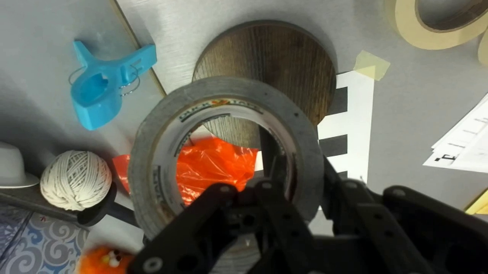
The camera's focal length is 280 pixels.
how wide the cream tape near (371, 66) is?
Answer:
2.4cm
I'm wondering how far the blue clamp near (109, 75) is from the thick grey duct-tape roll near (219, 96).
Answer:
14.9cm
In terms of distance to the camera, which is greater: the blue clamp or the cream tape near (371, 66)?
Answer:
The cream tape
